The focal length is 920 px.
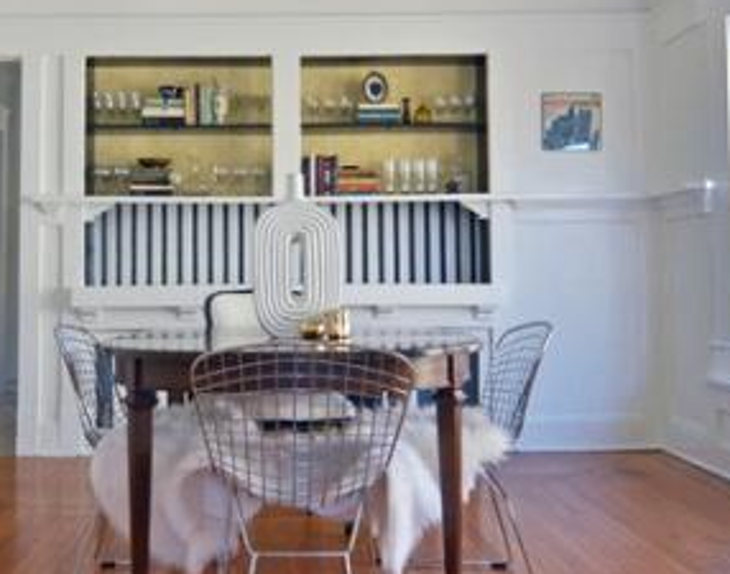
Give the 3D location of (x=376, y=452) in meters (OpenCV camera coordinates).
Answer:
(0.02, 0.45, 2.53)

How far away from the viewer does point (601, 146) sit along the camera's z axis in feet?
18.2

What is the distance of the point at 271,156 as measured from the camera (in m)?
5.38

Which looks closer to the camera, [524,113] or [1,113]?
[524,113]

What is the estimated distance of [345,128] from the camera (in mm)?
5528

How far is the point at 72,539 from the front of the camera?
3.56 meters

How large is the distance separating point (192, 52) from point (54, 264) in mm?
1489

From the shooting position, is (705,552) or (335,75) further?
(335,75)

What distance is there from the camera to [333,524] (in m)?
3.83

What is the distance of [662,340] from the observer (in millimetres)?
5552

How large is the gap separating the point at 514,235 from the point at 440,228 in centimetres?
44

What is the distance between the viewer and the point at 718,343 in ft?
16.5

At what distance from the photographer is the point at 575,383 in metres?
5.54

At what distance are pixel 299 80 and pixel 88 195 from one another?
143cm

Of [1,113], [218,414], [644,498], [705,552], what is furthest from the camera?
[1,113]

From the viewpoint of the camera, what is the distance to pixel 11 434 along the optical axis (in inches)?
231

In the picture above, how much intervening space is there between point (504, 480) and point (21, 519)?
92.0 inches

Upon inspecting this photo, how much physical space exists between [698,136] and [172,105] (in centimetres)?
297

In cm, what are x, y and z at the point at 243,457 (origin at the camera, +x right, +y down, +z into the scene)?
(-34, 47, 256)

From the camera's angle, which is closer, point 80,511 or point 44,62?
point 80,511

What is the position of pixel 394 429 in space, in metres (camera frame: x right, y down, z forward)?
(0.07, 0.40, 2.61)

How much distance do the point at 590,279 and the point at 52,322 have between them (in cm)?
315

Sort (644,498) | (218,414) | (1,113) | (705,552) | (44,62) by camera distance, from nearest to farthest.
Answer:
(218,414)
(705,552)
(644,498)
(44,62)
(1,113)
